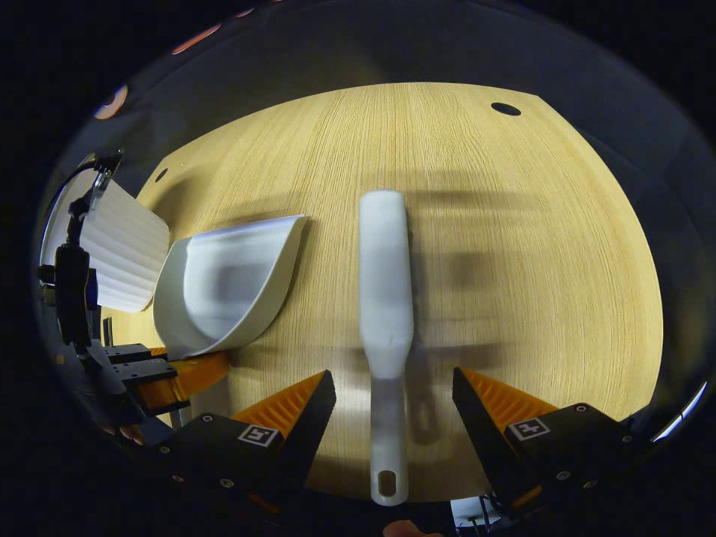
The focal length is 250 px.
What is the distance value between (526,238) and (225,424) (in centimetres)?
26.9

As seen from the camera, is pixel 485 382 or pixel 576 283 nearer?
pixel 485 382

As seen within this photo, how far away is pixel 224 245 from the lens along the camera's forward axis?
25.5 cm

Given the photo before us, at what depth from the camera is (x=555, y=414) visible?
0.178 ft

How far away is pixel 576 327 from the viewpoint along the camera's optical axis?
0.473 ft

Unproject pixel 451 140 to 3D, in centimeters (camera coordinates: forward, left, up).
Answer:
(24.6, -11.3, 18.6)

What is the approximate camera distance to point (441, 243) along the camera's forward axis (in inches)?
7.90

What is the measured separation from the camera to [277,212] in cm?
25.4

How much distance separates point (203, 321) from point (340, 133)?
327 mm

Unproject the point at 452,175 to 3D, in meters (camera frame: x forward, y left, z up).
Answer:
(0.225, -0.099, 0.115)

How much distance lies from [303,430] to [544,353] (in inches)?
7.73

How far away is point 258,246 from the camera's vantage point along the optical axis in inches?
9.54

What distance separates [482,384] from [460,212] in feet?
0.56

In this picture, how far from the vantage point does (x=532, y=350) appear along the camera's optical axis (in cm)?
15.0

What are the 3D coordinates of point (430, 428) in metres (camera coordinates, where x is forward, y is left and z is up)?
(0.151, -0.057, -0.153)

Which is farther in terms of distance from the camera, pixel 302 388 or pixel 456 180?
pixel 456 180

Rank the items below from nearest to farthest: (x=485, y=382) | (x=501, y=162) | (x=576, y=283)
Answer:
(x=485, y=382)
(x=576, y=283)
(x=501, y=162)

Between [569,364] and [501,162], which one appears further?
[501,162]

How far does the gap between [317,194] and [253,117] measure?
0.39 meters

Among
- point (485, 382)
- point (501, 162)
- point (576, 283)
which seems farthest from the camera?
point (501, 162)

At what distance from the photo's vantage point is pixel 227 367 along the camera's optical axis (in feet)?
0.66

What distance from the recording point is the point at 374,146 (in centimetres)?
26.4

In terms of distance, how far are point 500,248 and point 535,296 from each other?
0.06 metres
